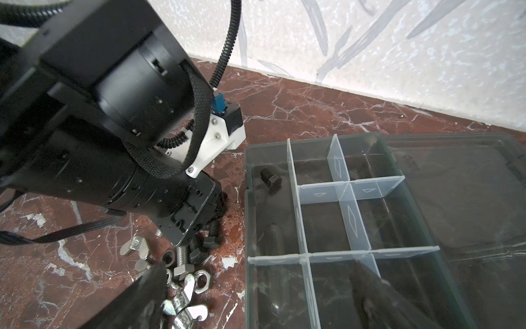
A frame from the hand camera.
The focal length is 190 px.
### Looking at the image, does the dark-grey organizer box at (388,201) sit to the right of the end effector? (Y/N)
Y.

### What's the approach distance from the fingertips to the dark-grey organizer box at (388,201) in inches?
5.7 inches.

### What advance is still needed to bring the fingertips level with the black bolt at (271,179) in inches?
6.9 inches.

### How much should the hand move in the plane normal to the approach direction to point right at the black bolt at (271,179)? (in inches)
Right 1.0 inches and down 2.1 inches.

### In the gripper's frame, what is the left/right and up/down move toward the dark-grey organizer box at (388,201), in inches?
Right 7.3 inches and down 2.7 inches.

